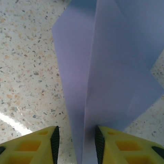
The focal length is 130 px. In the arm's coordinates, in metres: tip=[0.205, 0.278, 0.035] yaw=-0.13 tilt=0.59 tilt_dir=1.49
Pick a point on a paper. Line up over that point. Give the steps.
Paper: pixel (119, 68)
Going straight down, the gripper lands at: (78, 126)
Offset right in the image ≈ 0.038 m
Offset up in the image ≈ 0.051 m
Image right, in the arm's axes = (cos(yaw), sin(yaw)) = (cos(-0.13), sin(-0.13)) = (0.992, -0.130)
Image up, in the arm's axes = (-sin(yaw), cos(yaw)) = (0.130, 0.992)
Move = offset right * image right + offset up * image up = 0.038 * (0.992, -0.130) + 0.051 * (0.130, 0.992) = (0.044, 0.046) m
Target = tip + move = (0.205, 0.278) + (0.044, 0.046) = (0.249, 0.324) m
Length of the move = sqrt(0.044^2 + 0.046^2) = 0.064 m
Lined up to begin with (within 0.02 m)? 0.064 >= 0.02, so no
